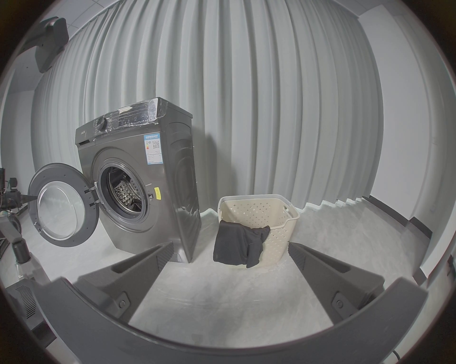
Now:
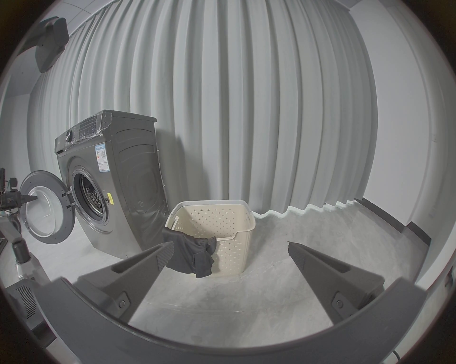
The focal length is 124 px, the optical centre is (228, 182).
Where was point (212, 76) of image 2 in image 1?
[244, 79]
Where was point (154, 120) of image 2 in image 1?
[191, 116]
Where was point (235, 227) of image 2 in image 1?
[269, 220]
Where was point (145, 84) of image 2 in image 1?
[175, 81]
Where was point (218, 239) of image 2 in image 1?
[271, 228]
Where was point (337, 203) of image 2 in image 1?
[347, 200]
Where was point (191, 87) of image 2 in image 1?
[223, 87]
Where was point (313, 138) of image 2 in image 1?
[330, 140]
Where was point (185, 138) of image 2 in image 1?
[218, 136]
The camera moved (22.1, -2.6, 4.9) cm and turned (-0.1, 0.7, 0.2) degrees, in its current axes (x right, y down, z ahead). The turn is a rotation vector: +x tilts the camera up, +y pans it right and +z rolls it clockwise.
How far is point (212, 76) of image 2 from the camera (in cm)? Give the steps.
Match in image 1: (244, 79)
Lens distortion: too large to triangulate
Depth ≈ 70.2 cm
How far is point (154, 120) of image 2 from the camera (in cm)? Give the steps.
Match in image 1: (191, 116)
Lens distortion: too large to triangulate
Depth ≈ 66.4 cm
